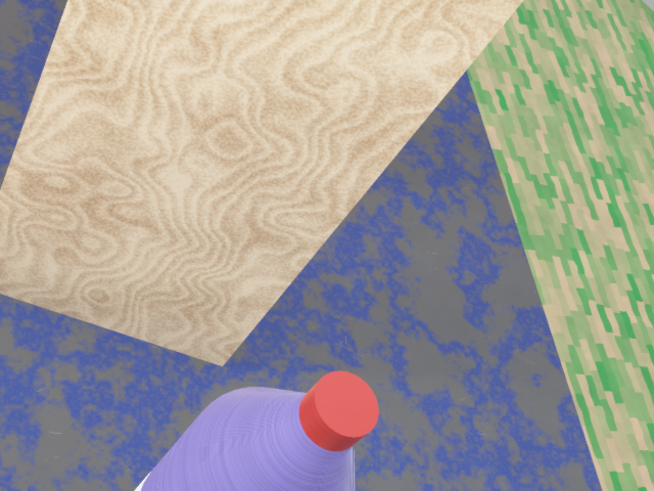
What is the direct line distance between the surface at 453,391 and the surface at 139,2? Answer in cm. Answer: 47.8 centimeters.
I need the actual distance from the surface at 262,78 to the surface at 94,199, not the on-screen one. Answer in cm. Answer: 15.7 centimeters.
What distance separates the surface at 339,184 from the surface at 644,253? Answer in cm. Answer: 173.4 centimeters.
I need to know: is the surface at 262,78 over 70 centimeters from the camera? Yes or no? Answer: No.
